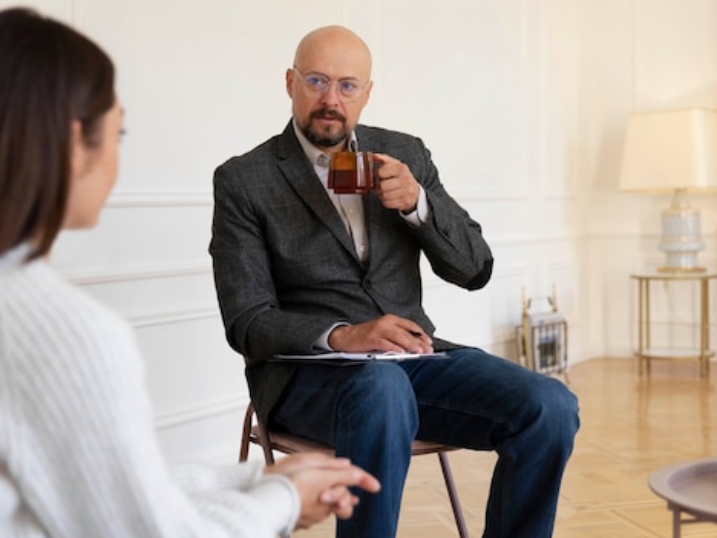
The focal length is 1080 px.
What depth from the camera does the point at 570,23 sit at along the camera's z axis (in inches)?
250

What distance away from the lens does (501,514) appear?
2262 mm

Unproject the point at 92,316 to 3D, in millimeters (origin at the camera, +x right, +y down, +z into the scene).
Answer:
(-261, 47, 1054)

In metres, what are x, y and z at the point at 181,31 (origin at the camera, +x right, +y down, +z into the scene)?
(-0.60, -0.80, 3.61)

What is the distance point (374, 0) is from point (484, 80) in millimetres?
1126

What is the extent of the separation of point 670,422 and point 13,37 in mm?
4140

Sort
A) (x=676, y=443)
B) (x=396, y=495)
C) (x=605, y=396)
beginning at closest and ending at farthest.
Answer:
(x=396, y=495)
(x=676, y=443)
(x=605, y=396)

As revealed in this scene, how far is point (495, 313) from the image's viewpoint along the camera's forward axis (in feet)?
18.7

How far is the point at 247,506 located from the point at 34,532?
249mm

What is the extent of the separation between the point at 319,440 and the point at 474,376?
0.37 m

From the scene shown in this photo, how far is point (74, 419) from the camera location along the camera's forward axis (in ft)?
3.41

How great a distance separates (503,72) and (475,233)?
3.17m

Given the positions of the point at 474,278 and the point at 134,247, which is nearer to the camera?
the point at 474,278

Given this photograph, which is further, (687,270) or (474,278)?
(687,270)

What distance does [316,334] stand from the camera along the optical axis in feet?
7.67

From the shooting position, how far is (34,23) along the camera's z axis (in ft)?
3.76

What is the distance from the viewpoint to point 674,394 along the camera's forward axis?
5.41 metres

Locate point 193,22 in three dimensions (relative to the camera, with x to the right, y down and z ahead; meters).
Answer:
(-0.56, -0.84, 3.66)

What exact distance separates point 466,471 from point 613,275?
2.99 meters

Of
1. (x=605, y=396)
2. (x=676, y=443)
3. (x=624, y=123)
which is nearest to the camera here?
(x=676, y=443)

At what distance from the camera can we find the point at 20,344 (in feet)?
3.42

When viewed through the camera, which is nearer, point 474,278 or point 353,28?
point 474,278

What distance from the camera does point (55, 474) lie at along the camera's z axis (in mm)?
1050
